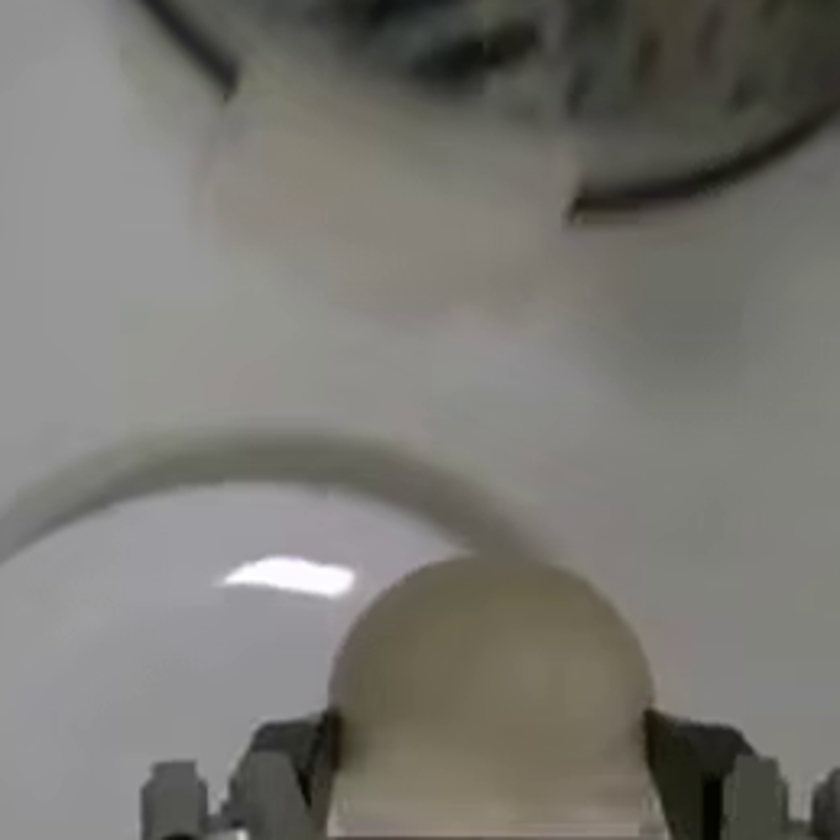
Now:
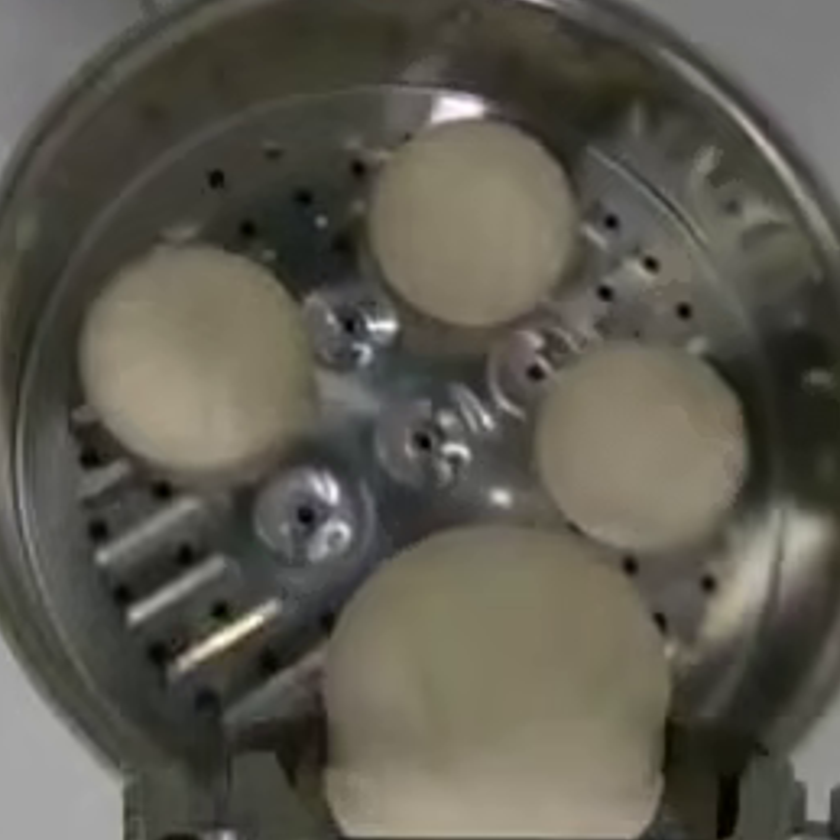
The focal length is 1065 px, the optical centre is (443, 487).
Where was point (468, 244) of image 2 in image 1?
out of view
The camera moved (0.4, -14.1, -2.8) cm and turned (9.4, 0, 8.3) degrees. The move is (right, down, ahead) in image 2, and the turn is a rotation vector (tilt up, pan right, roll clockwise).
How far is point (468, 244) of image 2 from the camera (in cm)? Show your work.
Match in image 1: out of view, so can't triangulate
Depth ~ 37.1 cm
